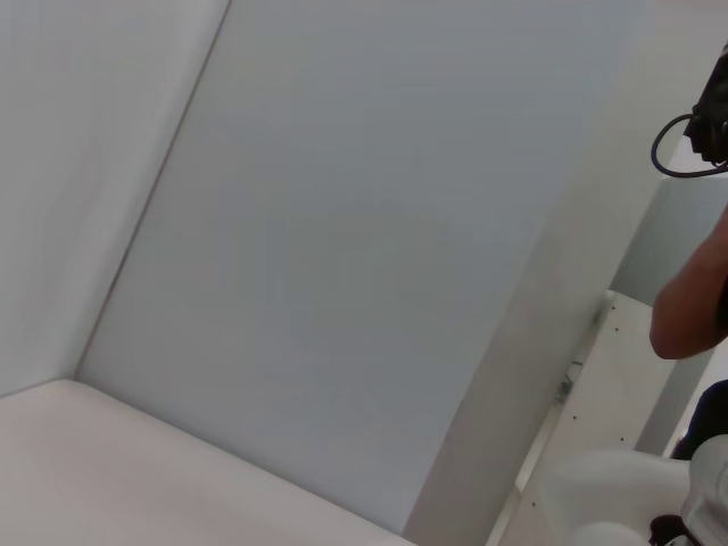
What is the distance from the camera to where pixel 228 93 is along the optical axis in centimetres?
70.4

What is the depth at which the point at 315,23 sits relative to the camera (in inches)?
27.20

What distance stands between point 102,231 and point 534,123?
1.409 feet

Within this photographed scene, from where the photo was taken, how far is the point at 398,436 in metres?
0.73

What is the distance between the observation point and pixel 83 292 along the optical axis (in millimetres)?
686

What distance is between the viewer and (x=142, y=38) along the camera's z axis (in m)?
0.58

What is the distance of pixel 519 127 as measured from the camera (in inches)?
26.93

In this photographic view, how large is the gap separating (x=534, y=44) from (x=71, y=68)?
41.8 centimetres

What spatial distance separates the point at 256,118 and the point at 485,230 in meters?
0.26

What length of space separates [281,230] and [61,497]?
0.32 m

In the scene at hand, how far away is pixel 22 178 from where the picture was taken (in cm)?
50.9

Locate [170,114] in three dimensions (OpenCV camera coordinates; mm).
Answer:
(-185, -161, 693)

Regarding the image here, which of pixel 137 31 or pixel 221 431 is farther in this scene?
pixel 221 431

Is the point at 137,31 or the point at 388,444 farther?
the point at 388,444

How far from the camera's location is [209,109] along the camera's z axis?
706 millimetres

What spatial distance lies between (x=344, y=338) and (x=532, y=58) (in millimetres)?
335

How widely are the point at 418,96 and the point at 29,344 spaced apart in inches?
17.08

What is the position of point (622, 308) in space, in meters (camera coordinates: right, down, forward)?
(0.519, 0.064, 1.360)

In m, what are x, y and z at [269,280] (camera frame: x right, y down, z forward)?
(-0.092, 0.004, 0.723)

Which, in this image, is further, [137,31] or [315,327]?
[315,327]

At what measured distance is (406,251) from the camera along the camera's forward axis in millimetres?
708
